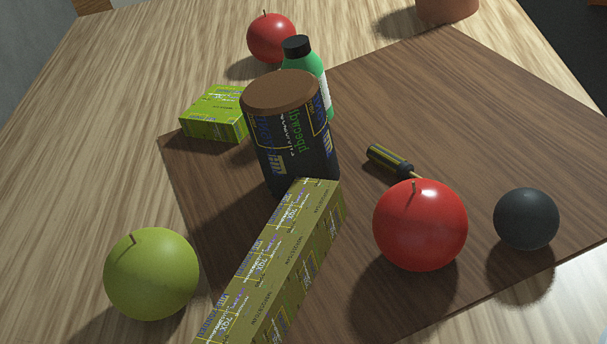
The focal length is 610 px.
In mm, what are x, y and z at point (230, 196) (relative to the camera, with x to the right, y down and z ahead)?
(-74, 25, 615)

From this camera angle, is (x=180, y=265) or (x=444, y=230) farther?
(x=180, y=265)

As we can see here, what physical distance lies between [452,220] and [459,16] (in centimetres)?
44.2

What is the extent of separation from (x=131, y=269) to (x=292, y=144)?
0.172m

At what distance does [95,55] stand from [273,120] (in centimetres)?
59.0

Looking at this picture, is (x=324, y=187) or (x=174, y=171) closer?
(x=324, y=187)

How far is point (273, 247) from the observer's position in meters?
0.484

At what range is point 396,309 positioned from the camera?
0.460m

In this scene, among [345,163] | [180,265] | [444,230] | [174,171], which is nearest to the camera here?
[444,230]

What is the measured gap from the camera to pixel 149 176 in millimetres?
682

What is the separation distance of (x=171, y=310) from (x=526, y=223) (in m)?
0.282

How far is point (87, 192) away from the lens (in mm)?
685

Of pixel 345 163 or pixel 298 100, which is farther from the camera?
pixel 345 163

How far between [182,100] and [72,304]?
1.108 feet

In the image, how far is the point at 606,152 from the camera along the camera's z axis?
0.543 metres

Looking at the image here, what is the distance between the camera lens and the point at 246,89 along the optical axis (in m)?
0.553

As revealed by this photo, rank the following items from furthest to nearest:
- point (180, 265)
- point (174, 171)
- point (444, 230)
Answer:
1. point (174, 171)
2. point (180, 265)
3. point (444, 230)

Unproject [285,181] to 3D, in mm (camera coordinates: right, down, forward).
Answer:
(-16, 9, 563)

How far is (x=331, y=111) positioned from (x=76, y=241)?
305 mm

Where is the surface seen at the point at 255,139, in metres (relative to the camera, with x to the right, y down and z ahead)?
(-0.043, -0.029, 0.547)

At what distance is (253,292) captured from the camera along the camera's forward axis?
45.1cm

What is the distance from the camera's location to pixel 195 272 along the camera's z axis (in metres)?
0.496

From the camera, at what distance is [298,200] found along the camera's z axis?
523 millimetres
